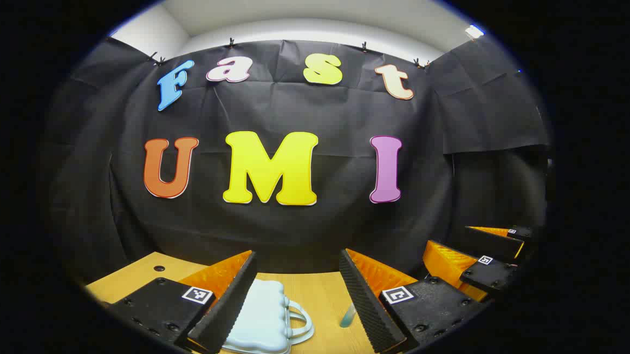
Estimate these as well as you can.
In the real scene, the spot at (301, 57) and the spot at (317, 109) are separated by 13.1 inches, point to point.
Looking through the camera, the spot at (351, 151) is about 22.7 inches away.
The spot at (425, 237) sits 23.8 inches from the camera.
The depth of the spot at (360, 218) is 22.5 inches.
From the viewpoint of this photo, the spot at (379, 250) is 23.1 inches away.
